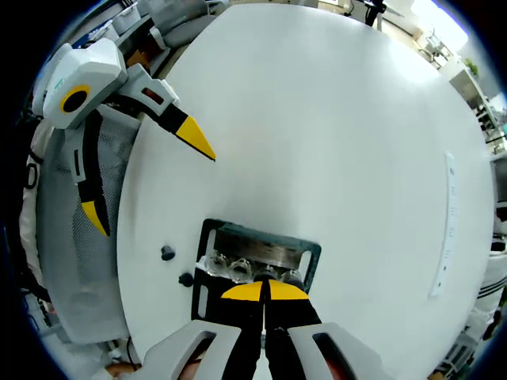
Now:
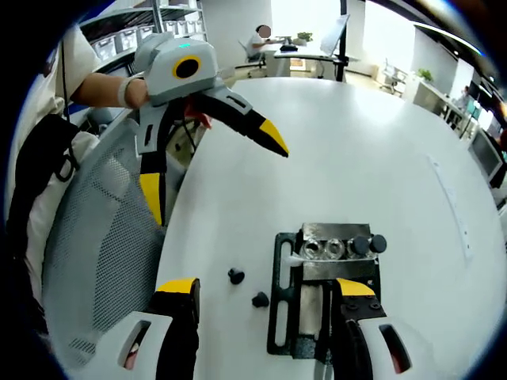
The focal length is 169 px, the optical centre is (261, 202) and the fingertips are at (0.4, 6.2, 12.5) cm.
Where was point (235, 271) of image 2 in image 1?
[166, 251]
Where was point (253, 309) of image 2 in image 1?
[180, 285]
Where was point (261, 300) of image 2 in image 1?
[183, 281]
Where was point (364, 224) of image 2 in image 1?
[296, 247]
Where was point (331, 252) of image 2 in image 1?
[237, 273]
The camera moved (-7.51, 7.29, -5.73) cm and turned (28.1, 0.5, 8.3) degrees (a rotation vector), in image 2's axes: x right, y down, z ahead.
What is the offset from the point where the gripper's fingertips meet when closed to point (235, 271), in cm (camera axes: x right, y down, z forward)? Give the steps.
In image 1: (166, 251)
Lens distortion: too large to triangulate
Estimated depth ≈ 18.0 cm
Right of the camera ≈ -3.0 cm
Down from the camera ≈ 8.0 cm
Offset = (right, down, depth) − fingertips = (-3.0, 8.0, 18.0) − (0.4, 6.2, 12.5) = (-3.4, 1.8, 5.5) cm
Between the fingers? no
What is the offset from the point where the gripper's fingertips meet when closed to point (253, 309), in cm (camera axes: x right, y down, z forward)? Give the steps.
In image 1: (180, 285)
Lens distortion: too large to triangulate
Estimated depth ≈ 16.5 cm
Right of the camera ≈ -0.9 cm
Down from the camera ≈ 12.3 cm
Offset = (right, down, depth) − fingertips = (-0.9, 12.3, 16.5) − (0.4, 6.2, 12.5) = (-1.3, 6.1, 4.0) cm
Between the fingers? no
